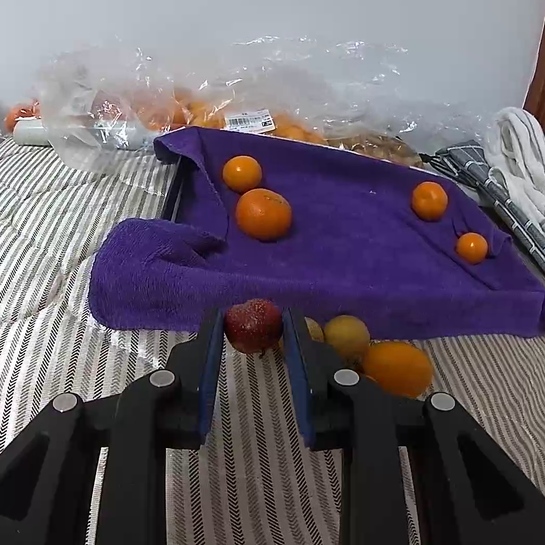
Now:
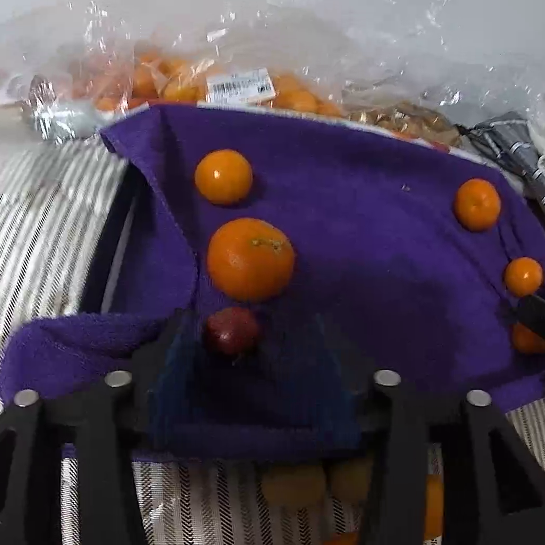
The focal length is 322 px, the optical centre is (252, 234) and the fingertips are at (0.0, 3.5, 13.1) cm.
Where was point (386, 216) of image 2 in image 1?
[358, 207]
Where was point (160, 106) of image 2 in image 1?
[196, 128]
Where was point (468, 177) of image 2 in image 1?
[421, 181]
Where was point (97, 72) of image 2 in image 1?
[146, 102]
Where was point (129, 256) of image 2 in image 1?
[180, 209]
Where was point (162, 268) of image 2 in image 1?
[203, 218]
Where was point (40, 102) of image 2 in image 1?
[101, 118]
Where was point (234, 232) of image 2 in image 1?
[254, 193]
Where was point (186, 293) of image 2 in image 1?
[221, 232]
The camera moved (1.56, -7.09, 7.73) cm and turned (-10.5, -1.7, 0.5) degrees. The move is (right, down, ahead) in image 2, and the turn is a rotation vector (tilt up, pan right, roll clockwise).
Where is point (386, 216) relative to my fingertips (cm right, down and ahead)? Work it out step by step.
Match in image 1: (358, 207)
Lens distortion: small
With the camera's turn undone = (358, 207) rotated by (10.5, 1.7, -0.5) degrees = (372, 144)
Parallax in y = 144 − 216 = -72 px
Pixels from centre = 144 − 234 = -90 px
Depth = (focal length × move down − pixels from centre × move ahead) ÷ parallax = (322 × (-7.09) − (-90) × 7.73) ÷ (-72) = (-2282.98 − (-695.7)) ÷ (-72) = -1587.28 ÷ (-72) = 22.0 cm
Right of the camera ≈ 9.7 cm
Down from the camera ≈ -1.3 cm
Offset = (right, down, depth) − fingertips = (9.7, -1.3, 22.0) − (0.0, 3.5, 13.1) = (9.7, -4.8, 8.9) cm
Would closing now pinch that exact spot? no
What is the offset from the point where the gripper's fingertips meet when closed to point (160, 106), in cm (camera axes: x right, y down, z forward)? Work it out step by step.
Match in image 1: (196, 128)
Lens distortion: large, but it mostly cancels out here
With the camera's turn undone = (196, 128) rotated by (10.5, 1.7, -0.5) degrees = (200, 59)
Parallax in y = 59 − 106 = -47 px
Pixels from centre = 59 − 234 = -175 px
Depth = (focal length × move down − pixels from centre × move ahead) ÷ parallax = (322 × (-7.09) − (-175) × 7.73) ÷ (-47) = (-2282.98 − (-1352.75)) ÷ (-47) = -930.23 ÷ (-47) = 19.8 cm
Right of the camera ≈ -6.2 cm
Down from the camera ≈ -8.6 cm
Offset = (right, down, depth) − fingertips = (-6.2, -8.6, 19.8) − (0.0, 3.5, 13.1) = (-6.2, -12.1, 6.7) cm
Would closing now pinch that exact spot? no
